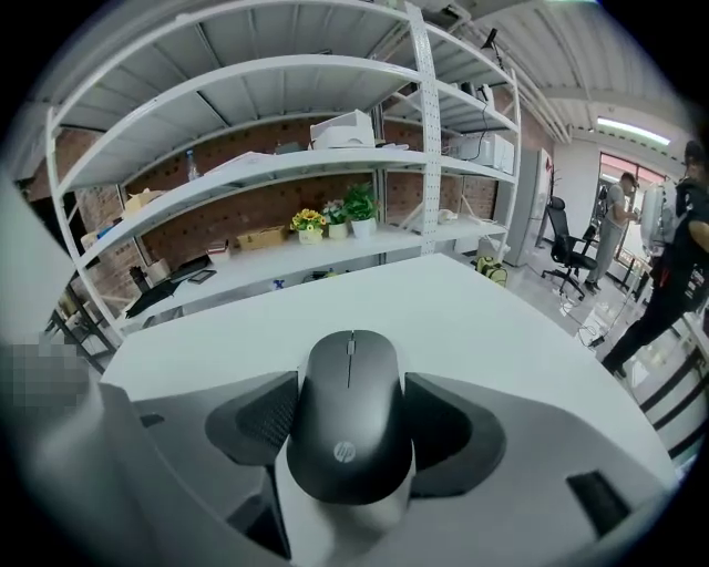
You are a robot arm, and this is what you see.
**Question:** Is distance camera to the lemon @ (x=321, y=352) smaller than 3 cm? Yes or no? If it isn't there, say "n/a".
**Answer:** n/a

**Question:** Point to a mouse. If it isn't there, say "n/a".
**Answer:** (x=351, y=426)

